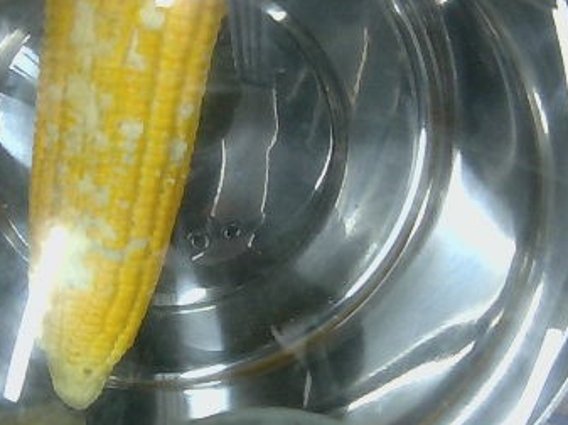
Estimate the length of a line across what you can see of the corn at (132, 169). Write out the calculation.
True size: about 4.8 cm
Edge pixels: (33, 161), (186, 174)
Apparent size = sqrt((186 - 33)^2 + (174 - 161)^2) = 154 px
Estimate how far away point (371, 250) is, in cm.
29.0
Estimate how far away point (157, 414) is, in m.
0.303
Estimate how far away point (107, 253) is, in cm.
24.3
